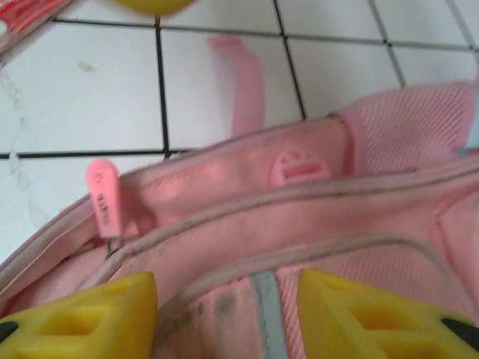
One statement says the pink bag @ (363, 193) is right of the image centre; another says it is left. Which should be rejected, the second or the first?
the second
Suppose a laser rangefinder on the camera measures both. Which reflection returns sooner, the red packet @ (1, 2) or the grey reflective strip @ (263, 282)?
the grey reflective strip
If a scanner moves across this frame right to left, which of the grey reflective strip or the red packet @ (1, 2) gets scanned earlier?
the grey reflective strip
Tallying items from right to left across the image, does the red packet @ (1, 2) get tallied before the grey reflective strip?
no
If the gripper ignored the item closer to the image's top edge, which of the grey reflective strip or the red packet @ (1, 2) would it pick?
the grey reflective strip
